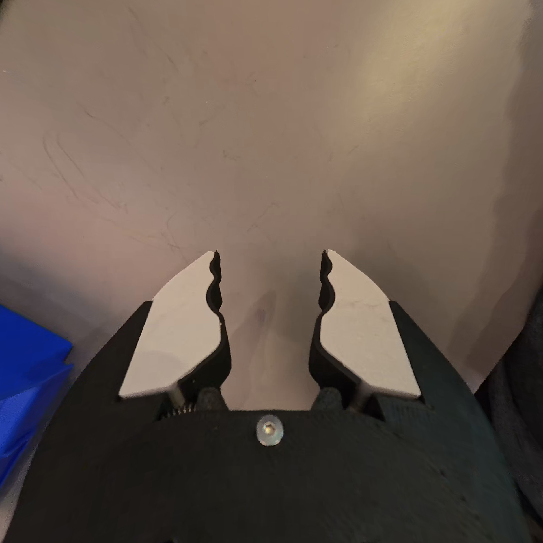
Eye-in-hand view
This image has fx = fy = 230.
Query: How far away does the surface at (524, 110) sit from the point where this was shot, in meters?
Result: roughly 0.190 m
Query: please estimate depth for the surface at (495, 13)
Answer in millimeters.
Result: roughly 179 mm
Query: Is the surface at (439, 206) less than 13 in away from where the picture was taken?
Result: yes
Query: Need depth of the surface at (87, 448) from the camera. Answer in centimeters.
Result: roughly 4.9 cm
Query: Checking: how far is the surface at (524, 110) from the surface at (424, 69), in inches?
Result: roughly 3.7 in
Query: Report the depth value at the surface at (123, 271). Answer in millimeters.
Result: roughly 189 mm
